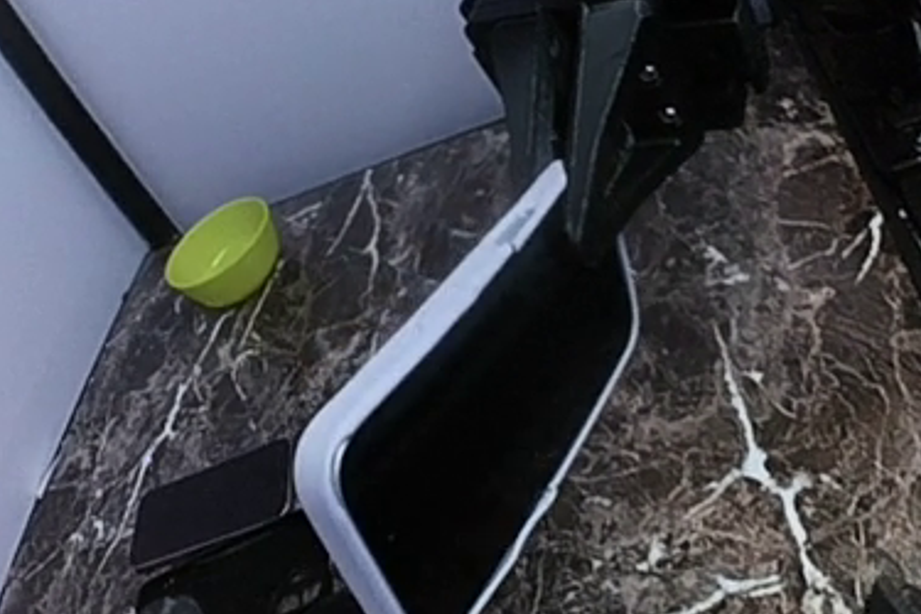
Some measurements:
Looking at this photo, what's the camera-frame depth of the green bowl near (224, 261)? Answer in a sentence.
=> The estimated depth of the green bowl near (224, 261) from the camera is 75.0 cm.
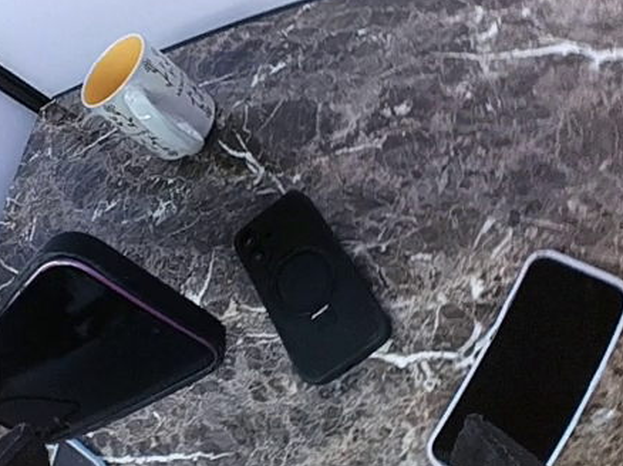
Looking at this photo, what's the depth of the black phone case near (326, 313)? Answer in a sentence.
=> The estimated depth of the black phone case near (326, 313) from the camera is 33.9 cm.
